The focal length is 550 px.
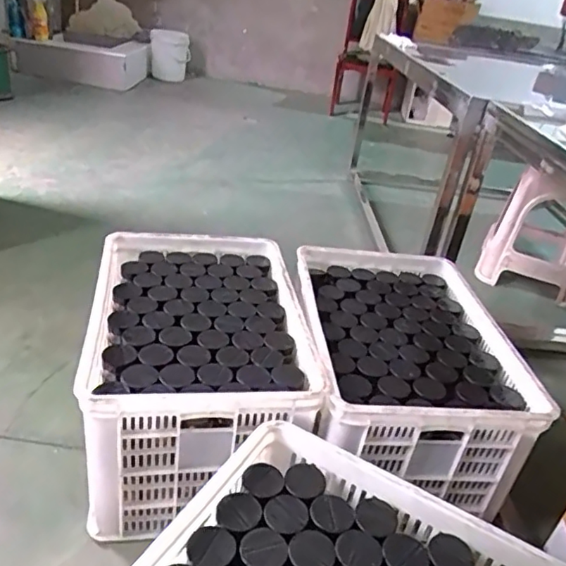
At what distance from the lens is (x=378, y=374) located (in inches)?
42.97

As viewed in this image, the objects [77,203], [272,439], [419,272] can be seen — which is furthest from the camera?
[77,203]

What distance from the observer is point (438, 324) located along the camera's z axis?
4.096 ft

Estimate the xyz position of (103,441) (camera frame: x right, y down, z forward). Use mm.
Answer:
(-298, 264, 913)

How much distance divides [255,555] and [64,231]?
1.688 m

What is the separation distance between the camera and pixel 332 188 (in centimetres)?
269.4

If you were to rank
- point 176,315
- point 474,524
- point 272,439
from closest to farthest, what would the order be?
1. point 474,524
2. point 272,439
3. point 176,315

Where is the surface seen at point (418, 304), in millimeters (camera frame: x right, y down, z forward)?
(326, 52, 1321)

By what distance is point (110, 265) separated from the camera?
50.26 inches

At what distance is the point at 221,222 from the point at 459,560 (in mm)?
1696

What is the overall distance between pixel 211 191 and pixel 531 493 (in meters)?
1.721

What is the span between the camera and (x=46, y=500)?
1.106 meters

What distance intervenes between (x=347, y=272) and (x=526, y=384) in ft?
1.709

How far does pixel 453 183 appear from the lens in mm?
1789

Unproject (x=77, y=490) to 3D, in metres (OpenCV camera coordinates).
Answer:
(-0.421, 0.426, 1.129)

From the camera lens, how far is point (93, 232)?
2081mm

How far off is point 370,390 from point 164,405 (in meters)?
0.388

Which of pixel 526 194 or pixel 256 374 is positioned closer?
pixel 256 374

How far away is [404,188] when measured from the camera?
286.5cm

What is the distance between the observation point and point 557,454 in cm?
152.8

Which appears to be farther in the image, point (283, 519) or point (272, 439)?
point (272, 439)

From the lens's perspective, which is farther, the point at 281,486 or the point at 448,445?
the point at 448,445

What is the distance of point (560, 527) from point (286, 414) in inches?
22.78
